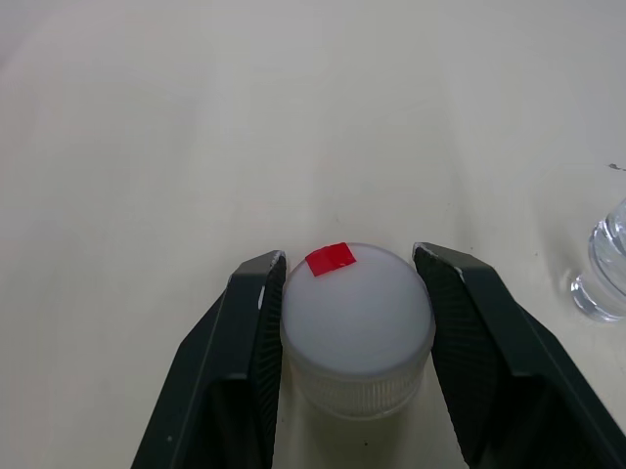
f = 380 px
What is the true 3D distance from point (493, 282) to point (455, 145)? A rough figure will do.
8cm
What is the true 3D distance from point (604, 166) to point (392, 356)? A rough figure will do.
12cm
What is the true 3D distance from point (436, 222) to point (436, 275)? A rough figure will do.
4cm
